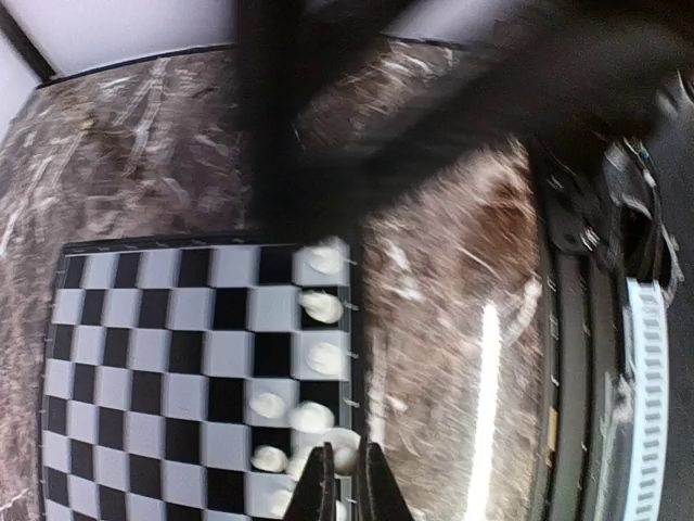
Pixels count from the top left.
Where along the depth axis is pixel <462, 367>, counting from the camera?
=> Approx. 23.8 cm.
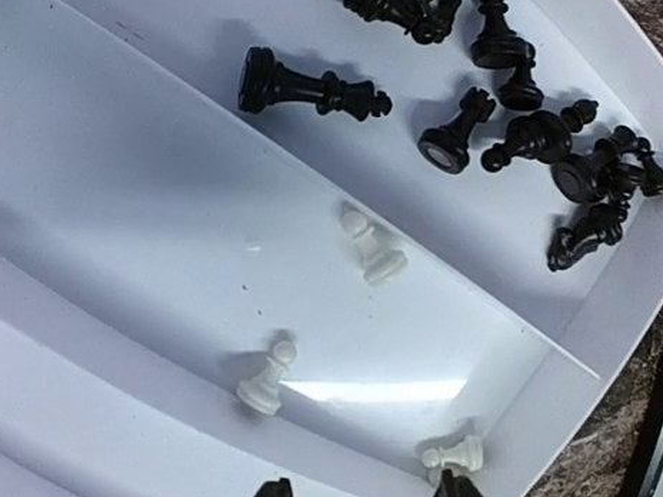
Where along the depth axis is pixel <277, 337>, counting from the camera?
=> Approx. 16.4 cm.
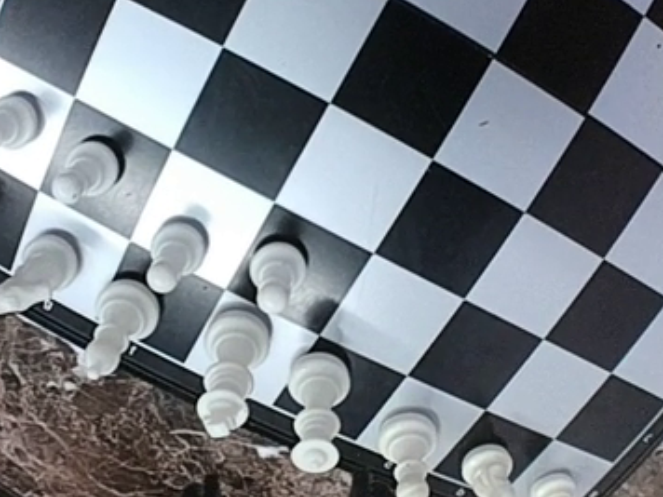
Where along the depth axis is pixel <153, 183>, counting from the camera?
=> Approx. 17.3 cm.
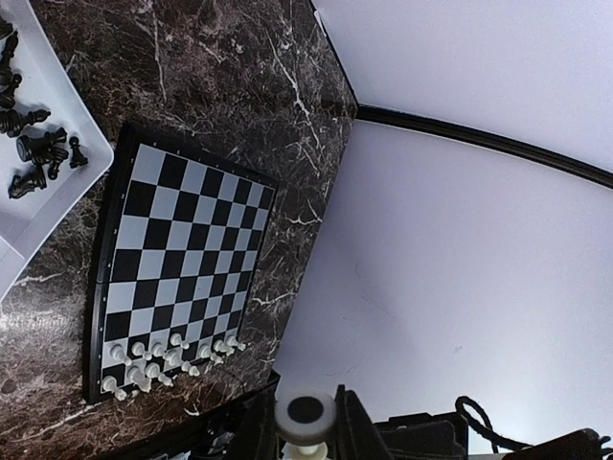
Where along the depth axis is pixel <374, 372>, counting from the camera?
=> Approx. 72.9 cm.
